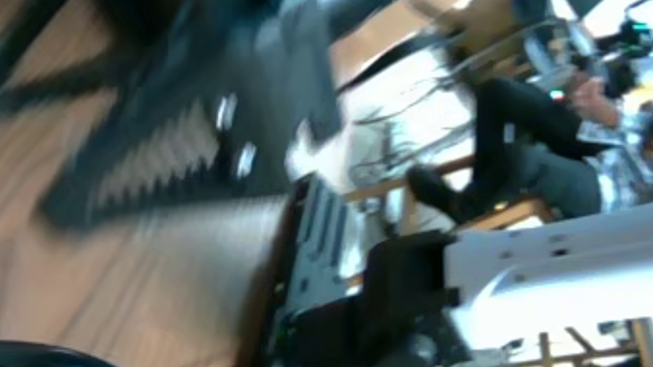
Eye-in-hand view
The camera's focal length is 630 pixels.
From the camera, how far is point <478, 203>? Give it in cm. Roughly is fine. 196 centimeters
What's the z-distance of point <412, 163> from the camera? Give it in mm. 2400 millimeters
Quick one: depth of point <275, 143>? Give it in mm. 182 millimeters
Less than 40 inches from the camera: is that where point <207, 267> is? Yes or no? yes
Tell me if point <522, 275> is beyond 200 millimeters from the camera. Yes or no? yes
